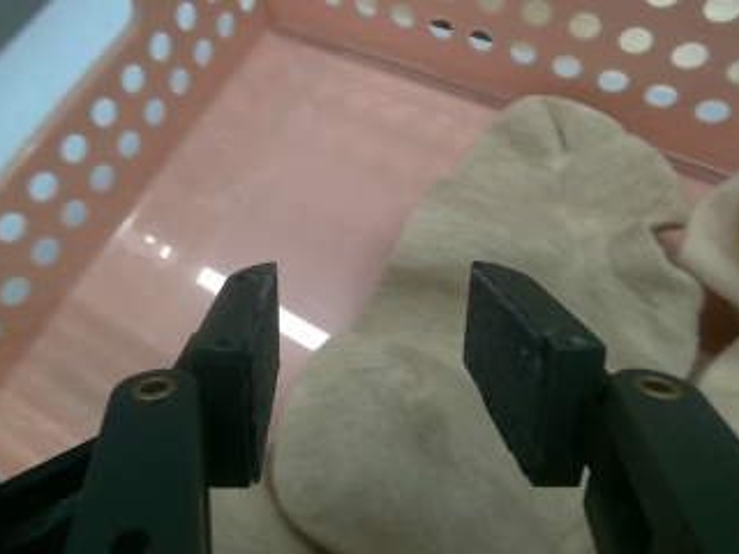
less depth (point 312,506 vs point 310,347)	point 312,506
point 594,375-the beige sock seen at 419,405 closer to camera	point 594,375
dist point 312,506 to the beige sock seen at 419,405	34mm
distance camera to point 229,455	74mm
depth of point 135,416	61mm
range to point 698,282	140mm
